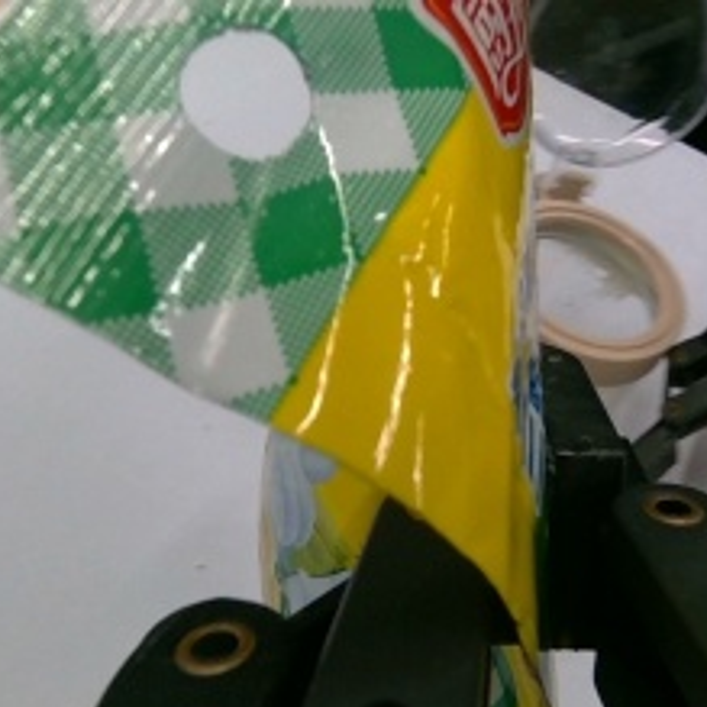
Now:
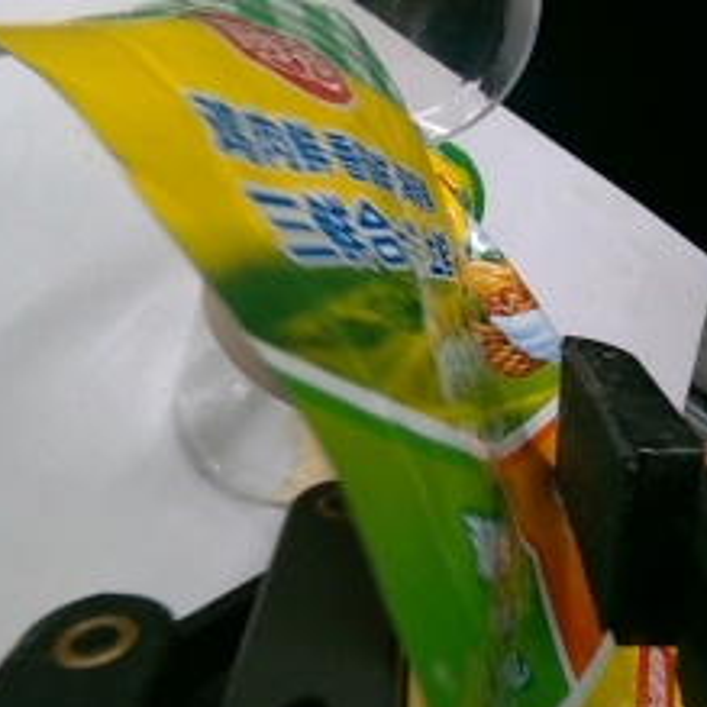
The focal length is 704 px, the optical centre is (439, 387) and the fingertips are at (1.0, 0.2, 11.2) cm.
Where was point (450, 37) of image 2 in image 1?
[644, 95]
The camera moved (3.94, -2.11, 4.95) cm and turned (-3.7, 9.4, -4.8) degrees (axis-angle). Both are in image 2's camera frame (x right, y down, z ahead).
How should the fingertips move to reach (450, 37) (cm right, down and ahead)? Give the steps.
Match in image 1: (644, 95)
Lens distortion: small
Corrected for the turn = (644, 95) rotated by (3.7, -9.4, 4.8) degrees = (552, 66)
Parallax in x = 552 - 450 = 102 px
Pixels from centre = 552 - 439 = 113 px
Depth = (focal length * move right - pixels from centre * move ahead) / parallax = (704 * 3.94 - 113 * 4.95) / 102 = (2773.76 - 559.35) / 102 = 2214.41 / 102 = 21.7 cm
Right of the camera = (x - centre x) * depth / focal length = (450 - 439) * 21.7 / 704 = 0.3 cm
Down from the camera = (y - centre y) * depth / focal length = (37 - 387) * 21.7 / 704 = -10.8 cm
From the fingertips = (right, down, depth) - fingertips = (0.3, -10.8, 21.7) - (1.0, 0.2, 11.2) = (-0.7, -11.0, 10.5) cm
Between the fingers? no
